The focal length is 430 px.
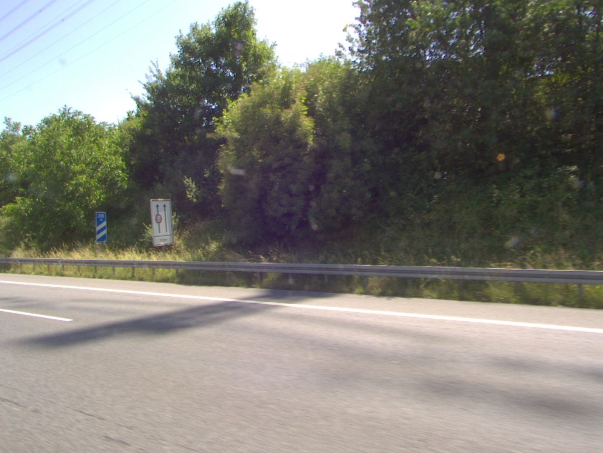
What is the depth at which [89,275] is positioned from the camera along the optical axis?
62.8 ft

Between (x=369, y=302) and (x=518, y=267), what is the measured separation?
223 inches

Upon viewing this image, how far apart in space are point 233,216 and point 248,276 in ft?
19.3

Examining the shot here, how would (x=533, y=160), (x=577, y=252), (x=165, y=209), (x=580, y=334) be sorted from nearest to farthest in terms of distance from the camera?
(x=580, y=334) → (x=577, y=252) → (x=533, y=160) → (x=165, y=209)

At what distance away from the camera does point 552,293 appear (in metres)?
10.8

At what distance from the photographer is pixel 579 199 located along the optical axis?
15.6 m

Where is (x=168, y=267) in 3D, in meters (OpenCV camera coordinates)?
(-5.41, 1.58, 17.06)

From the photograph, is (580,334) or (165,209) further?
(165,209)

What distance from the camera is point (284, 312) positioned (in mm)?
9145

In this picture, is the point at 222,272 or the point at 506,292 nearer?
the point at 506,292

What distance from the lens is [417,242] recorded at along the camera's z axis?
16303 millimetres

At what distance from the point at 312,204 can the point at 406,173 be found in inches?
177

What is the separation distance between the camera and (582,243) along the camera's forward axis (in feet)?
45.7

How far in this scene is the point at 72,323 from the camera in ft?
25.5

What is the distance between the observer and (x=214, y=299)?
11.3 m

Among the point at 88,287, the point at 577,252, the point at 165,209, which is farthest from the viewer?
the point at 165,209

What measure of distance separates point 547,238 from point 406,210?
17.1 feet

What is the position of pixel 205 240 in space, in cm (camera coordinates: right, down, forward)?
(-500, 68, 2193)

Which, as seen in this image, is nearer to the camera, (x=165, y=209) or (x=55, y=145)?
(x=165, y=209)

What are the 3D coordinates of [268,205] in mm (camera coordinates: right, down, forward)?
(-1478, -895, 18647)

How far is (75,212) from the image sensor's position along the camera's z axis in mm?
26932

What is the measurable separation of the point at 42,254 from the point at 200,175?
446 inches

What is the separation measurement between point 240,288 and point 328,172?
6155 millimetres
